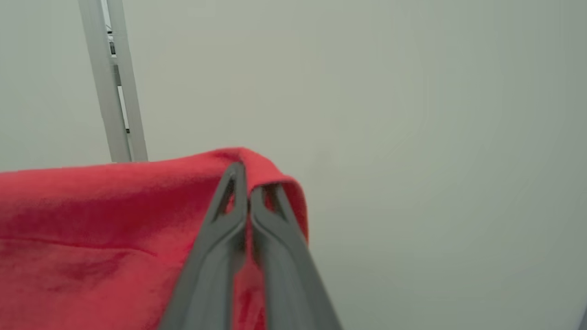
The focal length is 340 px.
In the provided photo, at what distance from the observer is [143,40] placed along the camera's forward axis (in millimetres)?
594

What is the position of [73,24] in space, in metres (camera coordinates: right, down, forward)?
(-0.415, -0.268, 0.573)

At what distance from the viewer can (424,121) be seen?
0.672 meters

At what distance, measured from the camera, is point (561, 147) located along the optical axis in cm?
70.1

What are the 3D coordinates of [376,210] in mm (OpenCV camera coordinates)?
(166, 91, 733)

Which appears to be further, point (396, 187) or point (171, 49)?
point (396, 187)

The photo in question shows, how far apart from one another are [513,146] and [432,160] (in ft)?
0.475

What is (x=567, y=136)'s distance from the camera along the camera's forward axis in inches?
27.32

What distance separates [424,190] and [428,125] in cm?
13.3

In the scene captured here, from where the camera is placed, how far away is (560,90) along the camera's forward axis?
662 mm

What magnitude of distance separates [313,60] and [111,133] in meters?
0.431

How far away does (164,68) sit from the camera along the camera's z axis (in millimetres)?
614

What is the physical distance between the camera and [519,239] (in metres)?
0.768

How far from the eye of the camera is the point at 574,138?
696 millimetres

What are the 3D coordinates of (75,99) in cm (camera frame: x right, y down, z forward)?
(-43.8, -13.2, 62.2)

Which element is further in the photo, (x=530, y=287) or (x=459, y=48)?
(x=530, y=287)

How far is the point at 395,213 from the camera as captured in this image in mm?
737

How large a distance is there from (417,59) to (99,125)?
625 mm

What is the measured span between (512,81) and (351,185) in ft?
1.102

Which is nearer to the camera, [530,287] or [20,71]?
[20,71]

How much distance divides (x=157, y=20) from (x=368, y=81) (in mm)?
404
